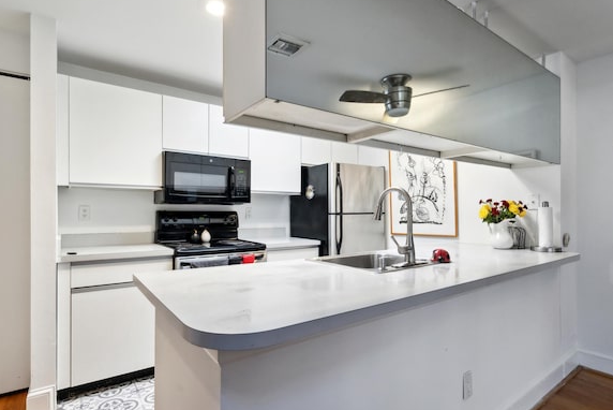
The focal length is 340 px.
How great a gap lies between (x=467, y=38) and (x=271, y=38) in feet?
3.64

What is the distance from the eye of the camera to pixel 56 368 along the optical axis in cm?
209

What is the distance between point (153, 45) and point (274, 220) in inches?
78.0

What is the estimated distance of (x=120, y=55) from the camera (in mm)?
2589

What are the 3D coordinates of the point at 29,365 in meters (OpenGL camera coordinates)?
(-1.91, -1.11, -2.31)

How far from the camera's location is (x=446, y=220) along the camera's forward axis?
10.2 feet

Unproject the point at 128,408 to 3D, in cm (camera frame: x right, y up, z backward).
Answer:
(-110, -126, -207)

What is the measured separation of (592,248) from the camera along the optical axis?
8.72 ft

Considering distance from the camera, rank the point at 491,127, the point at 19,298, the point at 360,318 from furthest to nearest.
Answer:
1. the point at 19,298
2. the point at 491,127
3. the point at 360,318

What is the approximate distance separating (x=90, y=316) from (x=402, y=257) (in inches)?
81.5

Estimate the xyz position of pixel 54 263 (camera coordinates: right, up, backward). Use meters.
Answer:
(-1.57, -0.36, -2.10)

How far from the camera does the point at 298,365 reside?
3.42ft

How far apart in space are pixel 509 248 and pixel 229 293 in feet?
7.24

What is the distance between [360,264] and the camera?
7.04 feet

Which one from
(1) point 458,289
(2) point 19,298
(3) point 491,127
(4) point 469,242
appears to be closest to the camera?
(1) point 458,289

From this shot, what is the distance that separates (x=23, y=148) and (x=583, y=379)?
4.28 meters

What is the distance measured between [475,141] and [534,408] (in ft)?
5.54

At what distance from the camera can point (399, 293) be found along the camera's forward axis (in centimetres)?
113

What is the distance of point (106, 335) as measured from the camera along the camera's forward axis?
7.42 ft

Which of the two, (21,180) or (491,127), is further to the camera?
(21,180)

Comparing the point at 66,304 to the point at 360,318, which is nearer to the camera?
the point at 360,318

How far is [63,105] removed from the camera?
2.36 metres
